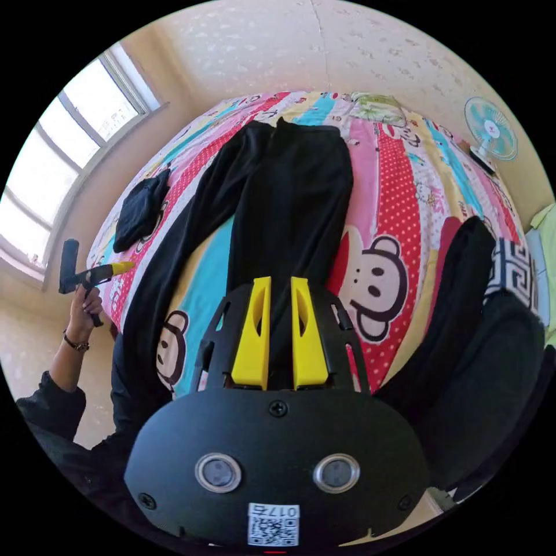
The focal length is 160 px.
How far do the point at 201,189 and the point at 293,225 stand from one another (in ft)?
0.826

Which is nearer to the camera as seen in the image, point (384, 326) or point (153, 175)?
point (384, 326)

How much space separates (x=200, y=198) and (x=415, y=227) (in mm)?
461

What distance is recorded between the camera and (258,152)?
339mm

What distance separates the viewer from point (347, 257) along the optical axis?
0.246m

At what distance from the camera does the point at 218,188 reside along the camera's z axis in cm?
32.9

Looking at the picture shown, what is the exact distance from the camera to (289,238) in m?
0.270

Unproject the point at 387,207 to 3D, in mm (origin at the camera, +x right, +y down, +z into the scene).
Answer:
(215, -150, 253)

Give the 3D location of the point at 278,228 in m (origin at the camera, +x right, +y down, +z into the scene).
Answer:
(0.001, -0.097, 0.275)

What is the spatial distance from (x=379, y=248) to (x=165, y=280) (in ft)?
1.347

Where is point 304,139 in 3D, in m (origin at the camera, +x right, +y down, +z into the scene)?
(0.073, -0.404, 0.342)

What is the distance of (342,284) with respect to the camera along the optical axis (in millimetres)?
236

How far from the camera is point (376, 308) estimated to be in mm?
213

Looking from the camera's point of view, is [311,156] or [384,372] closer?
[384,372]

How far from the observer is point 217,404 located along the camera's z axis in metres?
0.044

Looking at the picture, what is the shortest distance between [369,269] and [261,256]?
0.582ft

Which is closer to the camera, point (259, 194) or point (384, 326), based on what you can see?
point (384, 326)

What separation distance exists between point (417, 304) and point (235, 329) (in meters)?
0.271

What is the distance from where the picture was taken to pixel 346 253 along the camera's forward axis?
24.8 centimetres

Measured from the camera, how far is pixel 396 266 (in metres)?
0.222

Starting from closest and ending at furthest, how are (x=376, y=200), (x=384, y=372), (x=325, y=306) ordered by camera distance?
(x=325, y=306) < (x=384, y=372) < (x=376, y=200)

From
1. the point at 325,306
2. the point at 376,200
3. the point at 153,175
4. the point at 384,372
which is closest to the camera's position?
the point at 325,306

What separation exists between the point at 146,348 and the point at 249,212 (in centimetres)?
35.8
